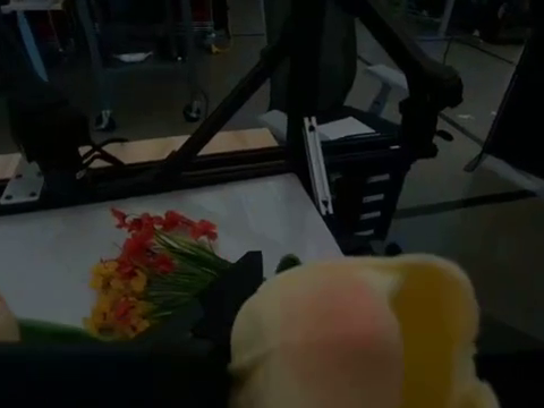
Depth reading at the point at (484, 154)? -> approximately 7.6ft
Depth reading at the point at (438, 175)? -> approximately 7.2ft
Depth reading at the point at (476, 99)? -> approximately 10.2ft
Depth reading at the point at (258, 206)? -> approximately 1.8ft
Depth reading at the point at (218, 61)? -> approximately 11.3ft
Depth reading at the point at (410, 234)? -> approximately 5.8ft
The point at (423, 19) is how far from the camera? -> approximately 14.7ft
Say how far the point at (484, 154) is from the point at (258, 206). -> approximately 7.5ft
